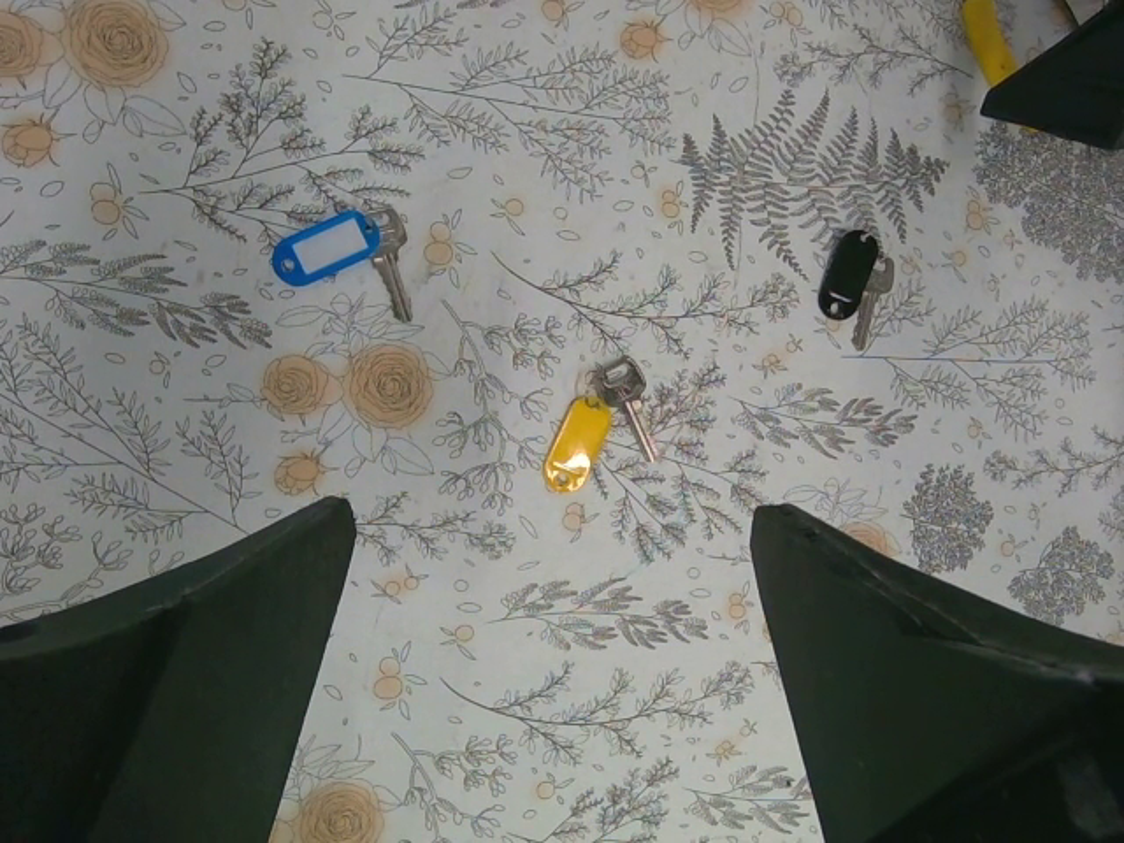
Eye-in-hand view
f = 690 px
The real-world width of the yellow key at [575, 448] is close to 0.021 metres.
In the real world, the longest dimension of the yellow key at [575, 448] is about 0.049 metres.
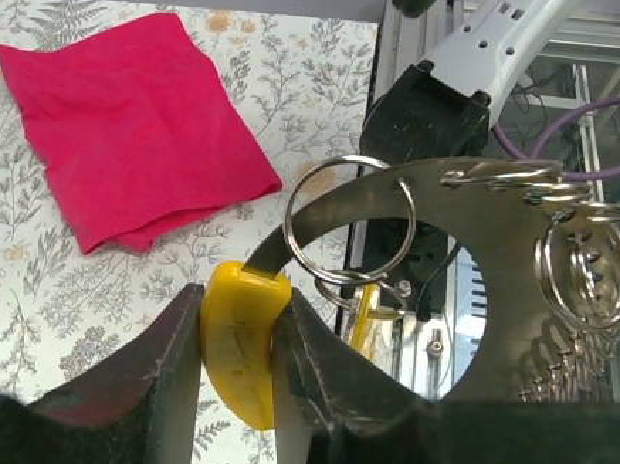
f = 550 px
The real-world width of the magenta cloth at [136, 131] is close to 0.202 metres.
